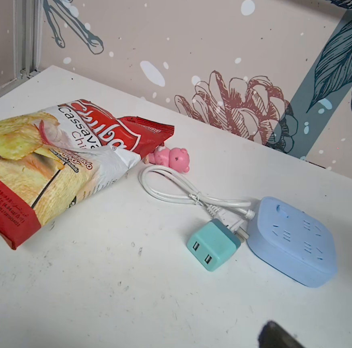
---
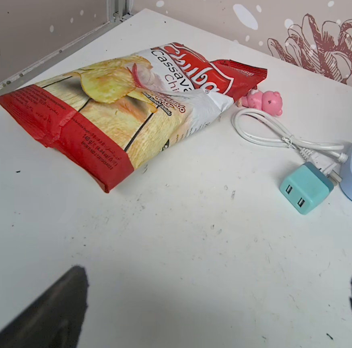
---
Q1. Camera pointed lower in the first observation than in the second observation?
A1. No.

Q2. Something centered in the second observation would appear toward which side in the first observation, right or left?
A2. Left.

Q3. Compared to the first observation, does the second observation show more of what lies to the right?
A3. No.

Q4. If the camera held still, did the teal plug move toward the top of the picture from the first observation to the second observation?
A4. Yes.

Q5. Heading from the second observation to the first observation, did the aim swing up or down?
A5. Up.

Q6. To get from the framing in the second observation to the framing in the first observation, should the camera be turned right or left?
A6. Right.

